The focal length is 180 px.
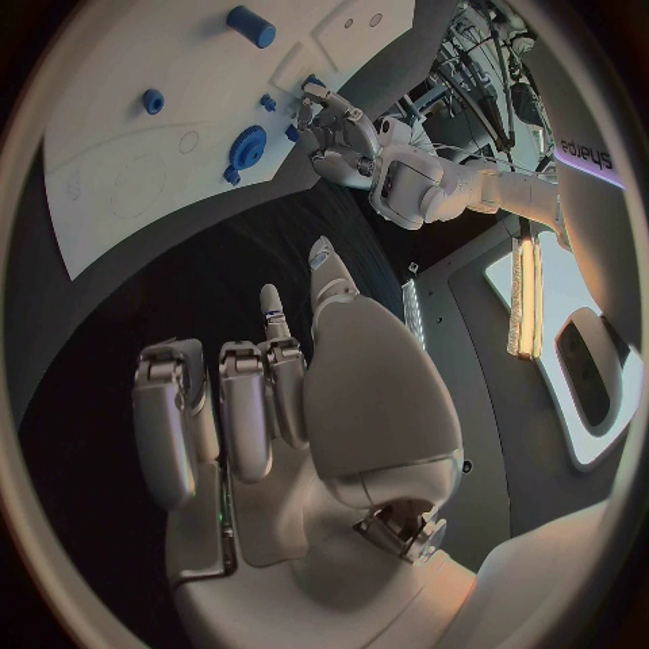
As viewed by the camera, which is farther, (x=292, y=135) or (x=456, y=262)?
(x=456, y=262)

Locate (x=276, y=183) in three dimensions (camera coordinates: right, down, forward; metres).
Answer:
(-0.115, -0.301, 0.424)

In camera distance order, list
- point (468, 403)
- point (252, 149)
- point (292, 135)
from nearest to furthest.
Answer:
1. point (252, 149)
2. point (292, 135)
3. point (468, 403)

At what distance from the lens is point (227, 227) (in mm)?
358

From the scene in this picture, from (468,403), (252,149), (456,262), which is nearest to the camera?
(252,149)

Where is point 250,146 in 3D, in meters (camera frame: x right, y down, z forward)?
(-0.093, -0.192, 0.192)

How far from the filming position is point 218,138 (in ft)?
0.50

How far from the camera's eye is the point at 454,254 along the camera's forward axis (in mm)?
2105

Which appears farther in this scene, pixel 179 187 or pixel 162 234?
pixel 162 234

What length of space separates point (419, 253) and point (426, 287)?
0.46m

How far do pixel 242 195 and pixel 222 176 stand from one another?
0.416 feet

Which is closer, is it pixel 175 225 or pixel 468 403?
pixel 175 225

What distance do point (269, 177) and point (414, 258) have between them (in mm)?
2516

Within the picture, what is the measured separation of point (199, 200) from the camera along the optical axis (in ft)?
0.73

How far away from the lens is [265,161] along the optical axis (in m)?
0.28

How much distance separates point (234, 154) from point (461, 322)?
1984 mm

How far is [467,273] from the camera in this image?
1.77m

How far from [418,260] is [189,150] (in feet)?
9.03

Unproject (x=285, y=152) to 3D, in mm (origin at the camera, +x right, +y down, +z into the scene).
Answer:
(-68, -280, 305)

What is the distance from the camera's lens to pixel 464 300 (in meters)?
1.59

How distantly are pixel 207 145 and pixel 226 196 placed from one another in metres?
0.15

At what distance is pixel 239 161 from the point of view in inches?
7.97

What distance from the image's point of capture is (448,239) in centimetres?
213.9
